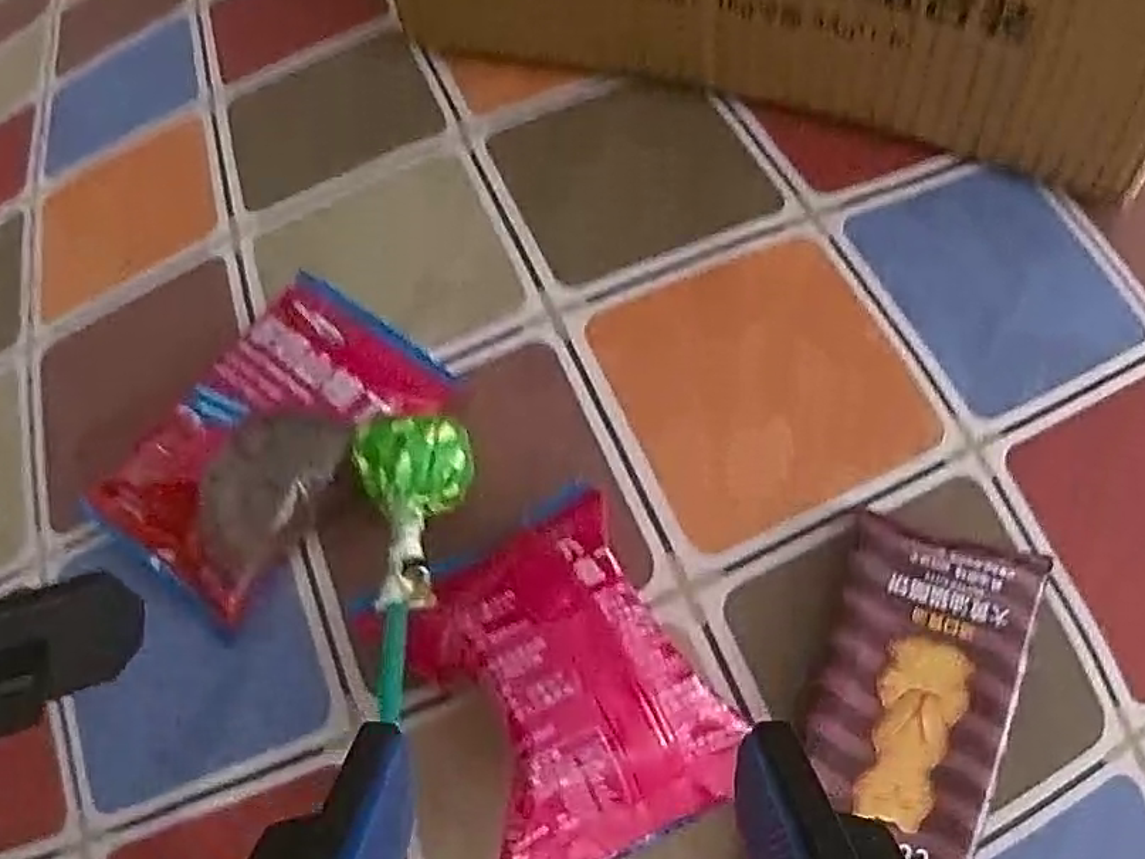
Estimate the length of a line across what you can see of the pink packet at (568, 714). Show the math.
True size ~ 6.1 cm
Opposite edges: (479, 560), (643, 844)
Size in pixels = sqrt((643 - 479)**2 + (844 - 560)**2) = 328 px
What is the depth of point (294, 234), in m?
0.23
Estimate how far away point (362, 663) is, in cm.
18.0
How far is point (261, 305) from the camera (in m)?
0.22
